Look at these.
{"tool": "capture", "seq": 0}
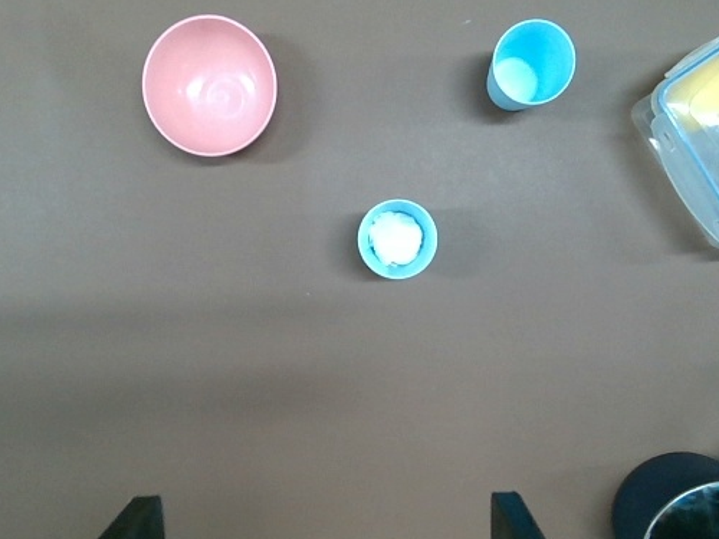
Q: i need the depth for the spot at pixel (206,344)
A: About 63.4 cm
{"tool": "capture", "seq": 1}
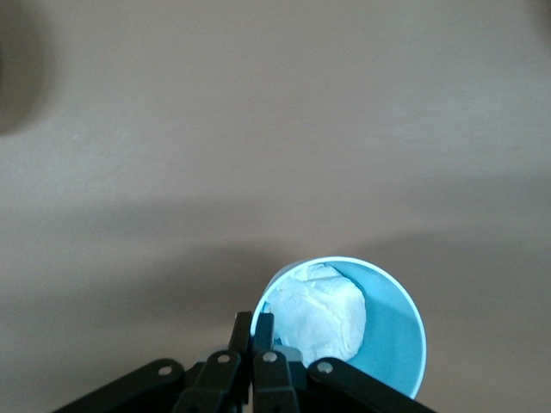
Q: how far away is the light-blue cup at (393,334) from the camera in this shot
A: About 17.4 cm
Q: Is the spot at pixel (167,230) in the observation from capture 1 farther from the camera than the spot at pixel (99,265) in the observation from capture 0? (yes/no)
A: No
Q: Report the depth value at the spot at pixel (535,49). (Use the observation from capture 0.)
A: About 56.3 cm
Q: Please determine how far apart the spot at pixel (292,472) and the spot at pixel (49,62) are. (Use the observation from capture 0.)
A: About 53.0 cm
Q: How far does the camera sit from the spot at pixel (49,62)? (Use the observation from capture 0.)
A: About 61.4 cm
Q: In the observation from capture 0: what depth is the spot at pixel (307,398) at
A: About 63.5 cm
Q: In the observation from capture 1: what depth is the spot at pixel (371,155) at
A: About 27.6 cm
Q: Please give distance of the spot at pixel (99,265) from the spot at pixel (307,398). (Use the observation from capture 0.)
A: About 27.9 cm
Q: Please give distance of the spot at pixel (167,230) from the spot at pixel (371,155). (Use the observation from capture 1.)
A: About 18.7 cm
